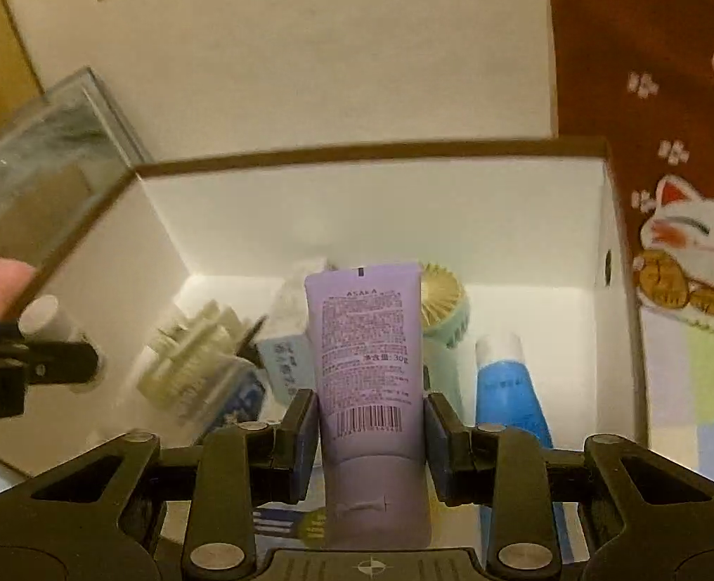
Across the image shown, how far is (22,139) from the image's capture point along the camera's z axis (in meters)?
0.457

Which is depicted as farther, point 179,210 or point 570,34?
point 179,210

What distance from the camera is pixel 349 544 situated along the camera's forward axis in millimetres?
116

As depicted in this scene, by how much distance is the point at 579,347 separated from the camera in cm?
30.7

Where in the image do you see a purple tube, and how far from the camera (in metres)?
[369,355], 0.134 metres

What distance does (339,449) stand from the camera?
125 mm

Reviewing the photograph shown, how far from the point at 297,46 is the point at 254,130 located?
0.359 feet

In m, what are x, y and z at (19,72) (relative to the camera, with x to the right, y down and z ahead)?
(-0.409, -0.259, 0.498)

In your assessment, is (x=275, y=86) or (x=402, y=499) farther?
(x=275, y=86)

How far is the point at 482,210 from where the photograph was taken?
317mm

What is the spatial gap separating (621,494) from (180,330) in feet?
1.029

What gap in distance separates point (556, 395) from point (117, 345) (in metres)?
0.312

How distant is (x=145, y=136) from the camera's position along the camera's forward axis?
0.559 metres

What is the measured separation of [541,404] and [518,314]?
0.071 m

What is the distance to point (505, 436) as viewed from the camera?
0.303ft

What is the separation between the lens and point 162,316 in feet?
1.377

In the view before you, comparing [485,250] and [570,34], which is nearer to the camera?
[570,34]

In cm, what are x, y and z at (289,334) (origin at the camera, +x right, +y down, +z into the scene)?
(-3.3, 2.2, 25.7)
